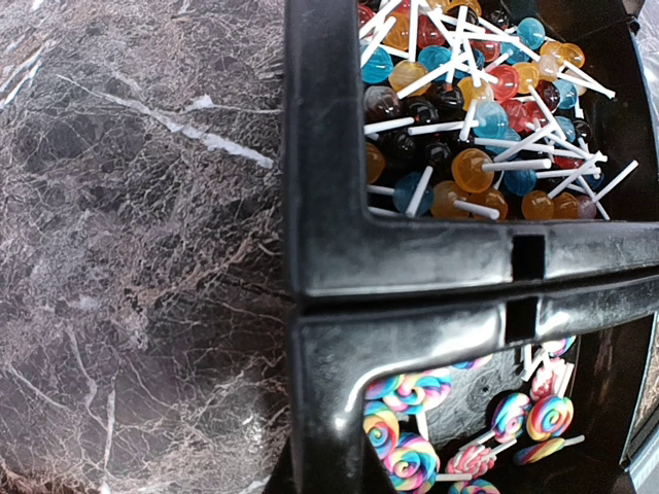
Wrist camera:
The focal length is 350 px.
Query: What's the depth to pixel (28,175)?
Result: 12.0 centimetres.
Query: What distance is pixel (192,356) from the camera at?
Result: 13.7 centimetres.
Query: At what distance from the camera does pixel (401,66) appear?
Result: 11.5 centimetres.
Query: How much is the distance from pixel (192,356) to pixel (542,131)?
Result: 17.2 centimetres.
